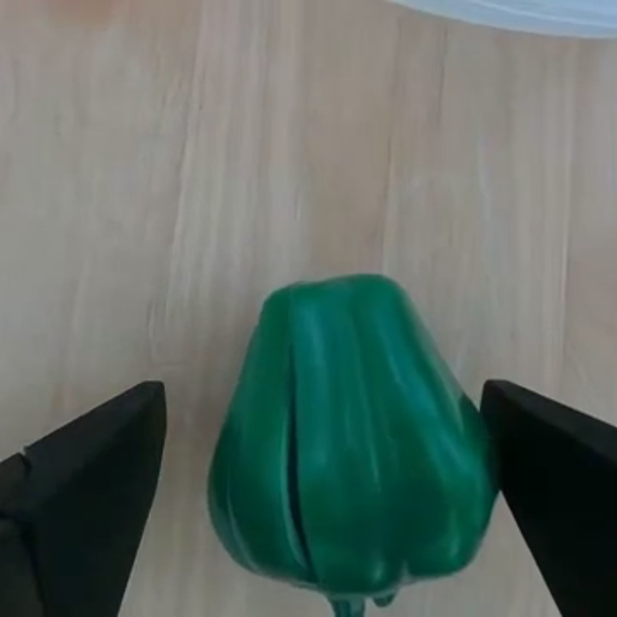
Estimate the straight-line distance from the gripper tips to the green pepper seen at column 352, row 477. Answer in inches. I'd put it at 1.0 inches.
